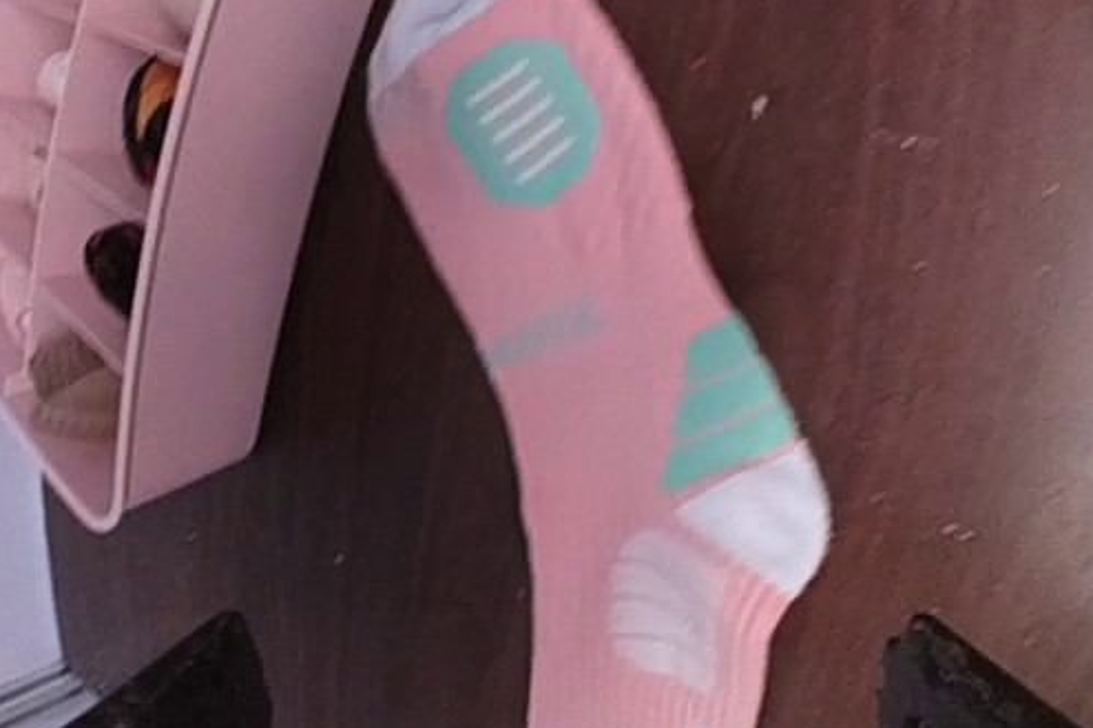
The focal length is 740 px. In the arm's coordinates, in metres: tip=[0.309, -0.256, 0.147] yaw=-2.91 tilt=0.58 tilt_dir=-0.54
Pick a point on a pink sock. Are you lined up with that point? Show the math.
Pink sock: at (671, 487)
Where the gripper would land: (760, 452)
Gap right in the image ≈ -0.027 m
Gap up in the image ≈ -0.012 m
Image right, in the arm's axes = (cos(yaw), sin(yaw)) = (cos(-2.91), sin(-2.91)) = (-0.973, -0.230)
Image up, in the arm's axes = (-sin(yaw), cos(yaw)) = (0.230, -0.973)
Move = gap right × image right + gap up × image up = -0.027 × (-0.973, -0.230) + (-0.012) × (0.230, -0.973) = (0.024, 0.018) m
Goal = tip + move = (0.309, -0.256) + (0.024, 0.018) = (0.333, -0.238) m
Length of the move = √(0.024² + 0.018²) = 0.030 m
Lined up (within 0.02 m)? 0.030 ≥ 0.02, so no
